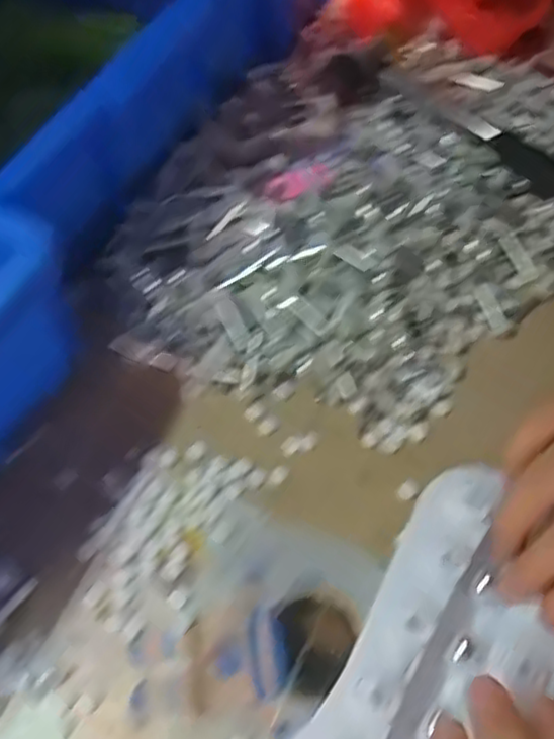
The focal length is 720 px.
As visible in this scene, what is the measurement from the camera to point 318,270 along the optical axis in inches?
14.27

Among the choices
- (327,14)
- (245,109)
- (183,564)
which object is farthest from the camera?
(327,14)

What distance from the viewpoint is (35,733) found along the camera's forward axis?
0.28m

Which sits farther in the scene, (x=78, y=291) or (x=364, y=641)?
(x=78, y=291)

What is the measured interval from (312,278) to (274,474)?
0.10m

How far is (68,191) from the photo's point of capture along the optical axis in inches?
13.47

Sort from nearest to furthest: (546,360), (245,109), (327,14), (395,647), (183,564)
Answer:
(395,647) → (183,564) → (546,360) → (245,109) → (327,14)

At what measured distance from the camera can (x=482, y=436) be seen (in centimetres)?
34.1

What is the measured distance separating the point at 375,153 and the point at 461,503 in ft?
0.77

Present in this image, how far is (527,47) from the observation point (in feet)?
1.62

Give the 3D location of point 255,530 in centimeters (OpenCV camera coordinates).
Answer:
(-0.9, 7.0, 31.9)

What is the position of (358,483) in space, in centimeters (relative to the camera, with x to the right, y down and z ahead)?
(3.8, 5.3, 33.3)

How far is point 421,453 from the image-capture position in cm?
33.8

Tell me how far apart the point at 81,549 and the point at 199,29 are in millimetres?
279

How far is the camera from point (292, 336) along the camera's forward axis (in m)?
0.35

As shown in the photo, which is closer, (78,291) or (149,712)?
(149,712)

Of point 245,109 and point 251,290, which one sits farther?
point 245,109

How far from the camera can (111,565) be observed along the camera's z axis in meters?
0.31

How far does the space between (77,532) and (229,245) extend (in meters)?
0.17

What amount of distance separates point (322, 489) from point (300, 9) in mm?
343

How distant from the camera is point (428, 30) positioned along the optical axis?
494 millimetres

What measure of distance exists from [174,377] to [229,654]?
132 mm

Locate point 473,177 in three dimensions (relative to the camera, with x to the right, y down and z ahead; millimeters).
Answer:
(117, -114, 418)
